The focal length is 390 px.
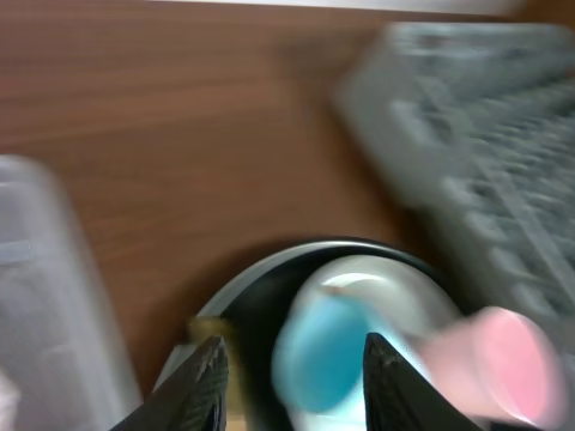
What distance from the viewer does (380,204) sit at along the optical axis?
42.1 centimetres

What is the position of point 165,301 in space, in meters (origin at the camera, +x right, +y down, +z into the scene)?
(-0.087, 0.061, 0.280)

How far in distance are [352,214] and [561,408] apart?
0.876 feet

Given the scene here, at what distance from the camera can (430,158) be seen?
391mm

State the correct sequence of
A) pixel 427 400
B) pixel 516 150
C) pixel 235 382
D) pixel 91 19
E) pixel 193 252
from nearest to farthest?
pixel 427 400
pixel 235 382
pixel 193 252
pixel 91 19
pixel 516 150

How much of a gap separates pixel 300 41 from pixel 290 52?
0.101 feet

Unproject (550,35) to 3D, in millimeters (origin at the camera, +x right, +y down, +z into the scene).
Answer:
(451, -309, 648)

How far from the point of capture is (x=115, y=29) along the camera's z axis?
1.215 feet

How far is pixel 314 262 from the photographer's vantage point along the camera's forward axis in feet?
1.09

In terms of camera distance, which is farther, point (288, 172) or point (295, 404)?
point (288, 172)

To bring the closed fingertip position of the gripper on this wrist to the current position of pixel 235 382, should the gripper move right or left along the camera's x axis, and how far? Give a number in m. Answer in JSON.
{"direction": "left", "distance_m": 0.035}

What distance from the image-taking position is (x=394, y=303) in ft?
1.18

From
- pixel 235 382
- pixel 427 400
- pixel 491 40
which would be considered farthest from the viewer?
pixel 491 40

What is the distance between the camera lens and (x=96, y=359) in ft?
0.80

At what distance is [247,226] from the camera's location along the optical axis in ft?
1.10

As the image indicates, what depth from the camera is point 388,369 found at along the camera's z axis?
0.07m

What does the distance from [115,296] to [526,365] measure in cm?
30.4

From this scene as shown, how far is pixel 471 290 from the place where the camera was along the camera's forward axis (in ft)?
1.29

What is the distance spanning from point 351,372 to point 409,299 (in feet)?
0.40

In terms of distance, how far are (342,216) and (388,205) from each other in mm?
69

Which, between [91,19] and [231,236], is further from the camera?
[91,19]

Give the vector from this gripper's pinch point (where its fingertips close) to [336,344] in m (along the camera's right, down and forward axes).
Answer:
(0.034, 0.060, 0.188)

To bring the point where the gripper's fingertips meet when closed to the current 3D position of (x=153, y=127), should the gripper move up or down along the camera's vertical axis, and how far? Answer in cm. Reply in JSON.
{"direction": "up", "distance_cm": 11.1}

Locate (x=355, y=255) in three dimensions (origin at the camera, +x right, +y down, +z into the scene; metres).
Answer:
(0.060, 0.035, 0.341)

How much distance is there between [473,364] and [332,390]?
0.10m

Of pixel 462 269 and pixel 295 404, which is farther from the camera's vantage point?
pixel 462 269

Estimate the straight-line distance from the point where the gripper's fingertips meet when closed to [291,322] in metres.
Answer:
0.21
